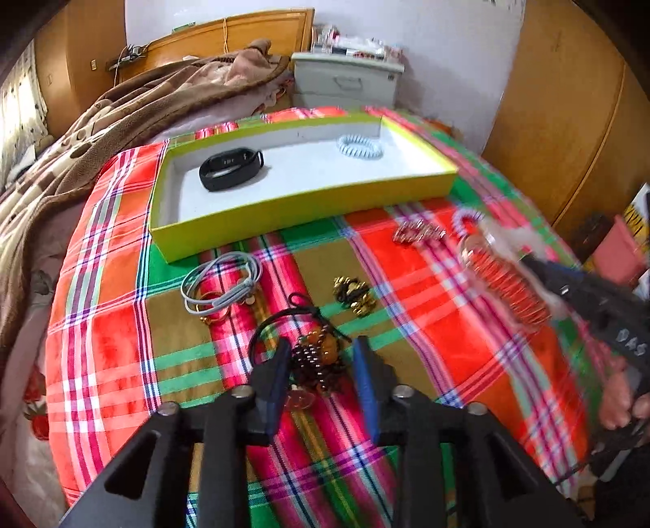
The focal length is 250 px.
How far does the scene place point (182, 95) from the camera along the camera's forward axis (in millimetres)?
425

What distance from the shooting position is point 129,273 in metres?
0.15

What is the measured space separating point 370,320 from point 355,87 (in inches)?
35.67

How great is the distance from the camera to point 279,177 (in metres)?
0.23

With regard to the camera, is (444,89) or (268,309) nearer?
(268,309)

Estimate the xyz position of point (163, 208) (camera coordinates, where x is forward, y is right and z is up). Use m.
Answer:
(0.176, -0.134, 0.060)

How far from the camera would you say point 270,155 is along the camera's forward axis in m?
0.25

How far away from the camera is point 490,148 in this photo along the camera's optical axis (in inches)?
39.97

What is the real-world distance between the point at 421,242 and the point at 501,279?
8.2 cm

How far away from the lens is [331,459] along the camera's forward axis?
0.10 m

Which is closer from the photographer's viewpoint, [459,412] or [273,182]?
[459,412]

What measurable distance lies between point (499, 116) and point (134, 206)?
155.7 centimetres

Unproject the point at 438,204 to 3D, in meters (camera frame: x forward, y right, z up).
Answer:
(0.225, 0.118, 0.076)

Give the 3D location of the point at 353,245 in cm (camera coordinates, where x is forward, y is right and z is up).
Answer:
(18.1, 2.3, 2.5)

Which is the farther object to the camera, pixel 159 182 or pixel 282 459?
pixel 159 182

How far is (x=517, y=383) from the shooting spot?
12.2cm

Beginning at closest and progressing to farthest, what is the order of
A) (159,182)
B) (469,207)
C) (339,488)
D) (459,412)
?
(459,412)
(339,488)
(159,182)
(469,207)

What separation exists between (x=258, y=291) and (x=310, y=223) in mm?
72

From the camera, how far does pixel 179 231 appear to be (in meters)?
0.15

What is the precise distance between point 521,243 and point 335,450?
16.5 centimetres

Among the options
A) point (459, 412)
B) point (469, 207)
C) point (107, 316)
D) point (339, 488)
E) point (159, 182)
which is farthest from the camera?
point (469, 207)

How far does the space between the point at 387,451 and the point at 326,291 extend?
0.10 meters

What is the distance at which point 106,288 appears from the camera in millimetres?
143
